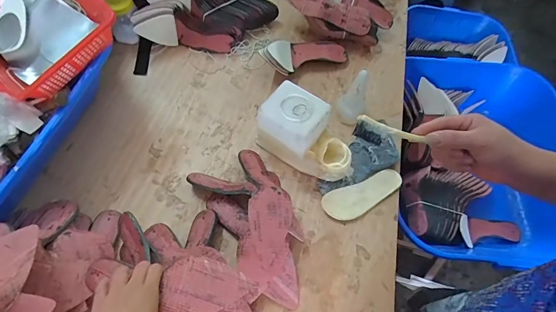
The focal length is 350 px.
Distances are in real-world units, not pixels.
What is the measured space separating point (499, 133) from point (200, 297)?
44.1 cm

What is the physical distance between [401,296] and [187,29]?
1.148m

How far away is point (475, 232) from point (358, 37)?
0.621 metres

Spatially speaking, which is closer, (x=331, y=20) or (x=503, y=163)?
(x=503, y=163)

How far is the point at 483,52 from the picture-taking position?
1615mm

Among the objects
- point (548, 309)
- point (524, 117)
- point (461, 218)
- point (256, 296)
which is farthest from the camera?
point (524, 117)

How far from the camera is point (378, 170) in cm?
76.3

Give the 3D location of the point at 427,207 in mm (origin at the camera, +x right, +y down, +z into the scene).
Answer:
(397, 137, 926)

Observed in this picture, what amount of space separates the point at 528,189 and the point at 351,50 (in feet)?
2.113

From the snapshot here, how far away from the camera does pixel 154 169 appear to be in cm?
74.2

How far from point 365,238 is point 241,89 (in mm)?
450

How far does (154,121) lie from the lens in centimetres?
79.5

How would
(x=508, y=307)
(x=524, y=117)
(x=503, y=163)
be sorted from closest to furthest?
(x=508, y=307) < (x=503, y=163) < (x=524, y=117)

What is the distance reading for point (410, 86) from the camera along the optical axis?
3.314 ft

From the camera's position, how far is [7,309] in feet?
1.354

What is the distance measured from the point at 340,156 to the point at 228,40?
1.347 feet

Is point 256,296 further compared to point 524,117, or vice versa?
point 524,117

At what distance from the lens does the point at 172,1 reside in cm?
86.1

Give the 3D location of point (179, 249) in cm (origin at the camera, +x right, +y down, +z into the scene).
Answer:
(-16.4, 15.6, 58.0)

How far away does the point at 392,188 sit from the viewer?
73.5 cm

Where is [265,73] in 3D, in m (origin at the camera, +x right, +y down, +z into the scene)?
(-0.032, -0.207, 0.869)

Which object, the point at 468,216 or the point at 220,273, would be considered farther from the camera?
the point at 468,216

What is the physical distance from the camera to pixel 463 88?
3.571 ft
